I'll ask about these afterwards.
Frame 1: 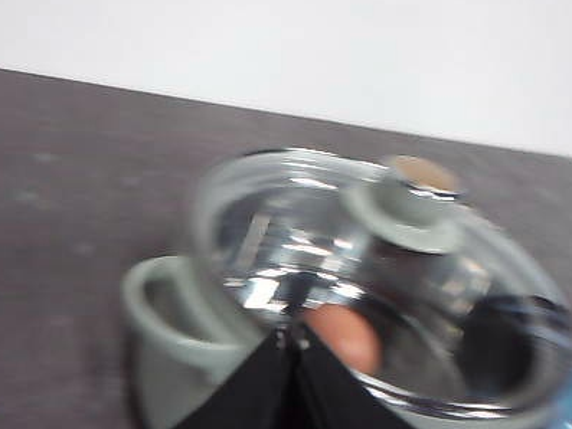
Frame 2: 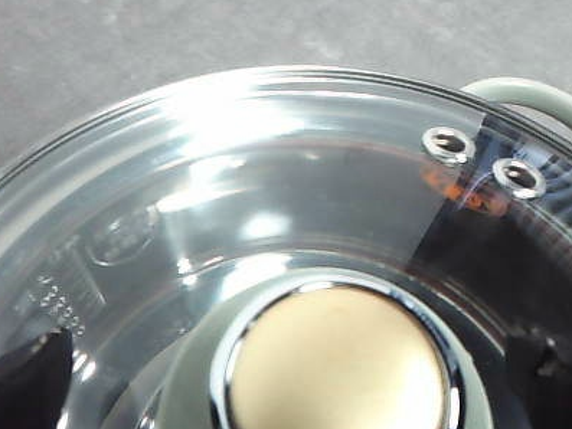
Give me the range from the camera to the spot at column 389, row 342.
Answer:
The camera's distance to the spot at column 389, row 342 comes out to 4.8 in.
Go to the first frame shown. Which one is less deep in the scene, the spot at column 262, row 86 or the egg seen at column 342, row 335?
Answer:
In the comparison between the spot at column 262, row 86 and the egg seen at column 342, row 335, the closer to the camera is the egg seen at column 342, row 335.
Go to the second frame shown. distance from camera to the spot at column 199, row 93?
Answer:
The range from the camera to the spot at column 199, row 93 is 8.6 in.
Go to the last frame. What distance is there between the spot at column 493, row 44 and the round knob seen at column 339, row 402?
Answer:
As the crow flies, the spot at column 493, row 44 to the round knob seen at column 339, row 402 is 13.8 in.
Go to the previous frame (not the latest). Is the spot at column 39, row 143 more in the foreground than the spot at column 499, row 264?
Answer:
no
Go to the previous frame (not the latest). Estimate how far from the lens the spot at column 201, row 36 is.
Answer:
The spot at column 201, row 36 is at a depth of 32.5 in.
